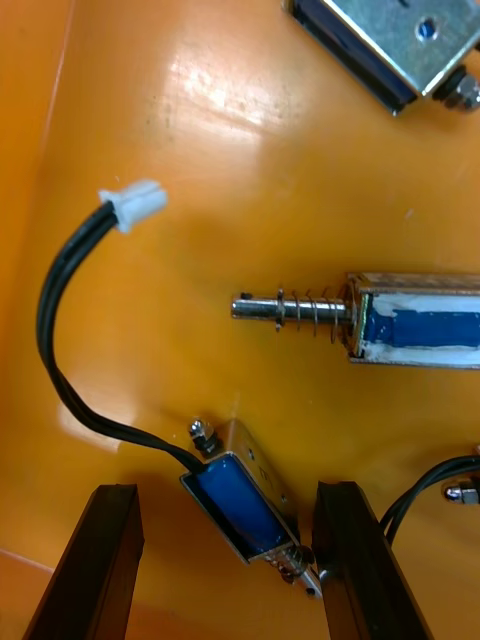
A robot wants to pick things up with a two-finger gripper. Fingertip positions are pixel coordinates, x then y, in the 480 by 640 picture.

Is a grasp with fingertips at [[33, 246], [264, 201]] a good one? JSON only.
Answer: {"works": false, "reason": "off_balance"}

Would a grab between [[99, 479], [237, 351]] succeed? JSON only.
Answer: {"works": true}

